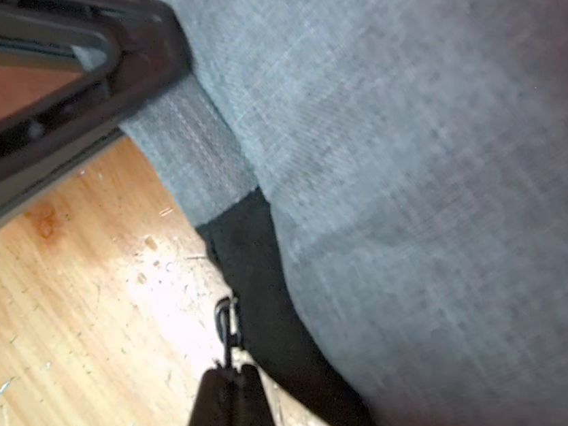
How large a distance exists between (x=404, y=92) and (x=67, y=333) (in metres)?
0.140

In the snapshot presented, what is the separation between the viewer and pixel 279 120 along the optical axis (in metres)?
0.080

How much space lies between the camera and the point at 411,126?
0.070 meters

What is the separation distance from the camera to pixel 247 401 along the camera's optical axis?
85 mm

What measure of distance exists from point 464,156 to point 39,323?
15.2 cm

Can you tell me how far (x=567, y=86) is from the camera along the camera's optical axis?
66 mm

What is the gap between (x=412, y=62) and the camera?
2.62 inches

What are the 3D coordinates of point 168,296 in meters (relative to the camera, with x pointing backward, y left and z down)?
(-0.150, 0.038, 0.024)

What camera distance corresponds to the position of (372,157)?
7.4 cm

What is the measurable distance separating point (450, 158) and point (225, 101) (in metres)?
0.042

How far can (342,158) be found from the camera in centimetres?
7.6

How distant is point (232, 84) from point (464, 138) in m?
0.040

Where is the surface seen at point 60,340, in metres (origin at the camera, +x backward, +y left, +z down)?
(-0.159, 0.078, 0.040)

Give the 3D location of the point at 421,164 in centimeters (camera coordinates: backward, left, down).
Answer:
(-7.1, -2.0, -0.7)

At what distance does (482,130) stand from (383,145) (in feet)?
0.045

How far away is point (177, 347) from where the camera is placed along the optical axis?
15.0 cm

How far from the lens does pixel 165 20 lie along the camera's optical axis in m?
0.082
